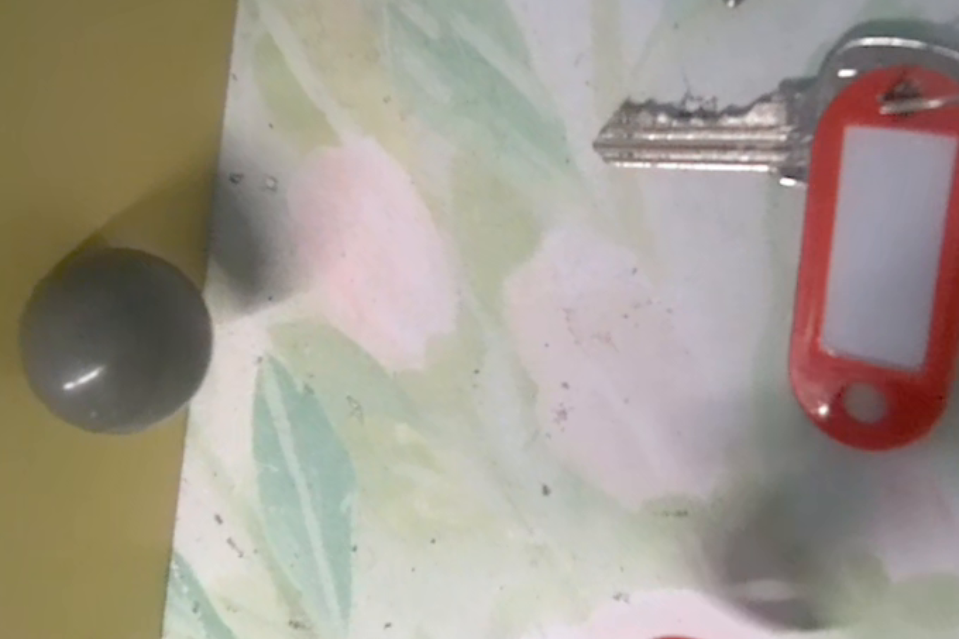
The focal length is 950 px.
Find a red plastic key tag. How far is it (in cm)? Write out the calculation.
Pixel: (894, 171)
Endpoints: (859, 448), (913, 65)
Span in pixels = sqrt((913 - 859)**2 + (448 - 65)**2) = 387 px
Real span ~ 4.9 cm
Distance = focal length * real span / span in pixels = 950 * 4.9 / 387 = 12.0 cm
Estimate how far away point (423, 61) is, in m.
0.155
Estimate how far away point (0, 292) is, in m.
0.148
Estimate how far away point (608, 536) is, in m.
0.158
